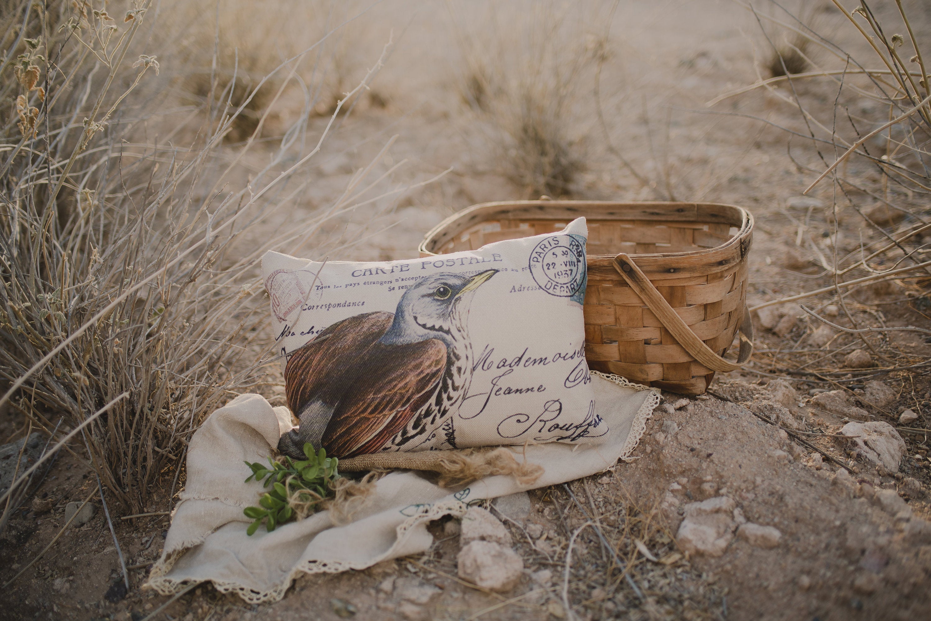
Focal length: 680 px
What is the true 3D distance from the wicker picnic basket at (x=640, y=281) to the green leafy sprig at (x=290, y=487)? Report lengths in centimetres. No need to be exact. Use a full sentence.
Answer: Measured point to point, the wicker picnic basket at (x=640, y=281) and the green leafy sprig at (x=290, y=487) are 50 cm apart.
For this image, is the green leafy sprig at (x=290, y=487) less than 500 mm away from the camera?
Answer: no
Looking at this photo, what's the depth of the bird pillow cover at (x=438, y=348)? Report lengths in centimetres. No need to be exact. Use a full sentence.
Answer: The depth of the bird pillow cover at (x=438, y=348) is 82 cm.
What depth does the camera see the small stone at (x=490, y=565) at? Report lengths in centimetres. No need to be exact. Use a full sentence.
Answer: Relative to the camera, the small stone at (x=490, y=565) sits at a depth of 71 cm.
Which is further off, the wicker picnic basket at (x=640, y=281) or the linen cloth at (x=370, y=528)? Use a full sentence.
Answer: Comparing the linen cloth at (x=370, y=528) and the wicker picnic basket at (x=640, y=281), the more distant object is the wicker picnic basket.
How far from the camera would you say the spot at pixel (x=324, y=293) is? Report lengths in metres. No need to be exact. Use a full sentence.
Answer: Looking through the camera, the spot at pixel (x=324, y=293) is about 0.85 m away.
